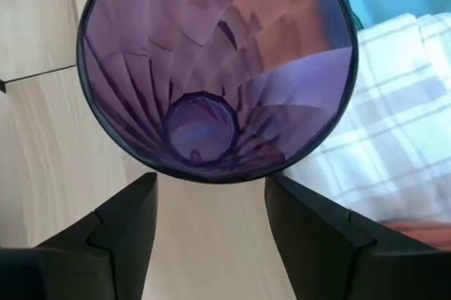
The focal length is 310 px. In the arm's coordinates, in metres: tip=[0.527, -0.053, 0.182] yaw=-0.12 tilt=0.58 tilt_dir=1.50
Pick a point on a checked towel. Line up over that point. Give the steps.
Checked towel: at (417, 121)
Spot straight below the gripper: (204, 192)
Offset right in the picture ≈ 0.180 m
Offset up in the picture ≈ 0.059 m
Picture right, in the arm's axes = (cos(yaw), sin(yaw)) = (cos(-0.12), sin(-0.12)) = (0.993, -0.120)
Picture up, in the arm's axes = (-sin(yaw), cos(yaw)) = (0.120, 0.993)
Move = offset right × picture right + offset up × picture up = 0.180 × (0.993, -0.120) + 0.059 × (0.120, 0.993) = (0.186, 0.037) m
Goal = tip + move = (0.527, -0.053) + (0.186, 0.037) = (0.713, -0.016) m
Length of the move = √(0.186² + 0.037²) = 0.190 m
Lined up before moving (within 0.02 m)? 0.190 ≥ 0.02, so no
